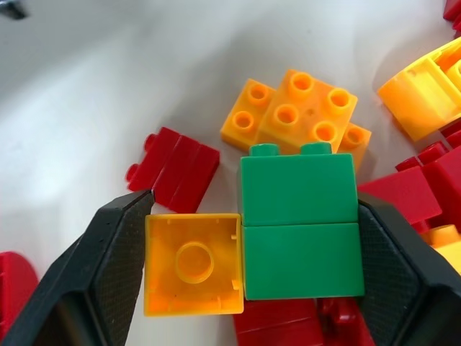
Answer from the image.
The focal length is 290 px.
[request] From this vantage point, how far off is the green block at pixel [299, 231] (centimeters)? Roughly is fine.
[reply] 8 cm.
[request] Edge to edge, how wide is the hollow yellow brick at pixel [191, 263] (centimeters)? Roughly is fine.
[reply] 3 cm.
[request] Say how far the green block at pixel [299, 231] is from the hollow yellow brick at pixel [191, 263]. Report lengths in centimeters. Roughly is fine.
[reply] 3 cm.
